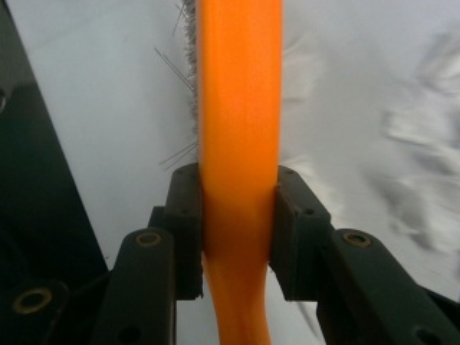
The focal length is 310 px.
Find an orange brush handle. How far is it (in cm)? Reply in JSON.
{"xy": [237, 23], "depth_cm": 8.0}
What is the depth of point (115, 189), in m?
0.19
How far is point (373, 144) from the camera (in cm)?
17.9
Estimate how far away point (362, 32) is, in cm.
18.6
